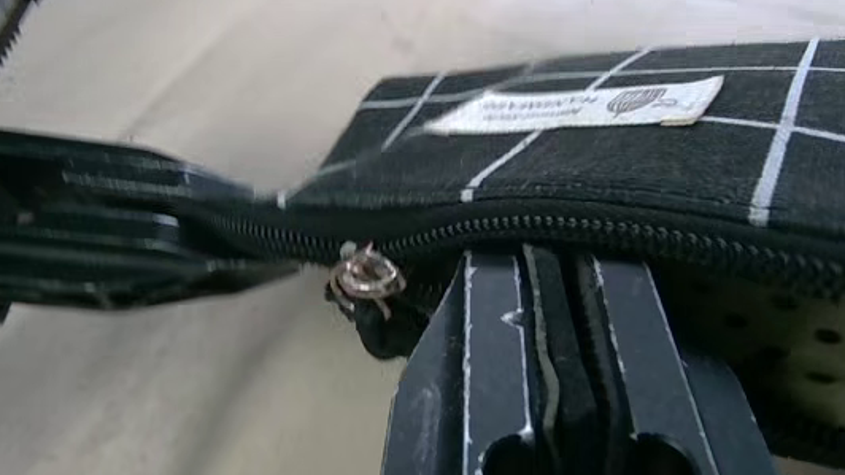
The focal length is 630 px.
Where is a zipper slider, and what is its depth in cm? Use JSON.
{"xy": [364, 274], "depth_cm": 9.3}
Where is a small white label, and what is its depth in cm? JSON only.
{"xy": [644, 105], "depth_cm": 10.2}
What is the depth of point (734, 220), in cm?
6.8
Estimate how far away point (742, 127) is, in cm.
8.5
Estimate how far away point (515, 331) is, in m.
0.063
